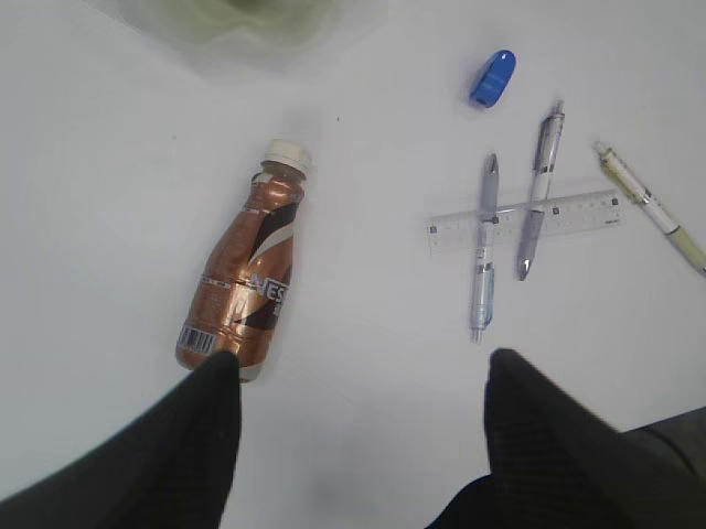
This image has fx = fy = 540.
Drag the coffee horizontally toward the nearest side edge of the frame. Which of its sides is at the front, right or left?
left

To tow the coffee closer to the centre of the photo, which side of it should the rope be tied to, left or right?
right

